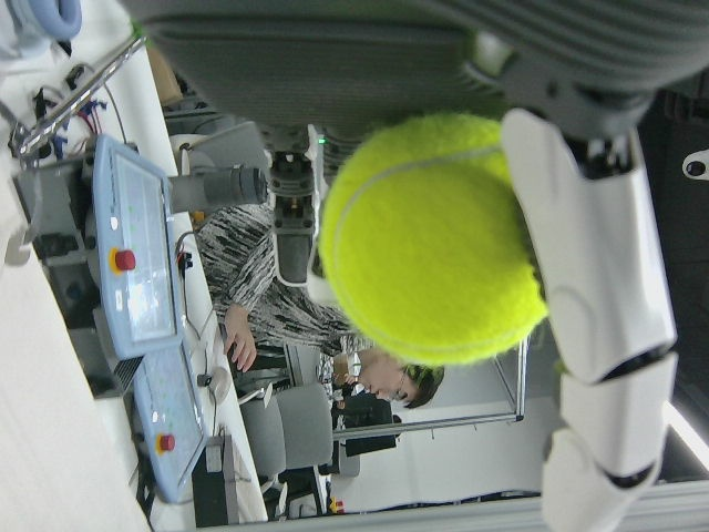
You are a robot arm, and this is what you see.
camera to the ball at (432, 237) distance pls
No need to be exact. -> It's 12 centimeters away.
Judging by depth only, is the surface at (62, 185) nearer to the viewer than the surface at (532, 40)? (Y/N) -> N.
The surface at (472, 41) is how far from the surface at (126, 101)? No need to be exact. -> Close to 104 centimeters.
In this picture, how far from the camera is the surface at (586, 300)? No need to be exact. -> Somewhere near 10 centimeters.
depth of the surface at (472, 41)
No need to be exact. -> The camera is 9 centimeters from the surface at (472, 41).
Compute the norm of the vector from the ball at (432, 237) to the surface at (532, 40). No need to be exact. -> approx 5 centimeters
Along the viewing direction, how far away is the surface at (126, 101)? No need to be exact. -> 98 centimeters from the camera.
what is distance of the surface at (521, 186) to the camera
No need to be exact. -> I'd estimate 10 centimeters.
